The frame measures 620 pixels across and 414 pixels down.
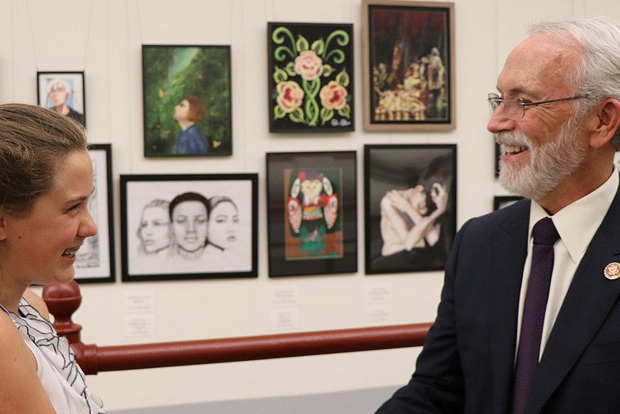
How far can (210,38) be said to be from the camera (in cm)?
549

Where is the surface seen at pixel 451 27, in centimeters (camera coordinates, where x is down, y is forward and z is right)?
(-126, 586, 99)

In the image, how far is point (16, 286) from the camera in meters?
1.73

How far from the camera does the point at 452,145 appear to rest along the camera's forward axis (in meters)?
5.92

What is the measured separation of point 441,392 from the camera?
2268 millimetres

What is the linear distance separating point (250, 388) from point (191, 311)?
2.27ft

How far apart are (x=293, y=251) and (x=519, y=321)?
378 cm

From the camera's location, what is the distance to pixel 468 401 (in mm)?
2022

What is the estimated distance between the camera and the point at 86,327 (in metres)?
5.33

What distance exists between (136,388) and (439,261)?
91.2 inches

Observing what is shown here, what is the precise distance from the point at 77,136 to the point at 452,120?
445 cm

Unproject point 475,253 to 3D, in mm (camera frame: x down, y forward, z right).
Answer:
(117, 2100, 419)

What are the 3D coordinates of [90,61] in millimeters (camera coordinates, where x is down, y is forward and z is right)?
(-933, 5304, -1413)

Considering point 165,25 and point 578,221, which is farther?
point 165,25

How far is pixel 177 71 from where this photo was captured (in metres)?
5.38

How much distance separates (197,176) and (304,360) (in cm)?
150

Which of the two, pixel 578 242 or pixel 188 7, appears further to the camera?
pixel 188 7

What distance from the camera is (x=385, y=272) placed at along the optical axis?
5874 millimetres

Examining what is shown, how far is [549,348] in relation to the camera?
179 centimetres

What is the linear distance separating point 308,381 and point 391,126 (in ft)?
6.16

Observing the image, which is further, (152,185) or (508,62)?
(152,185)
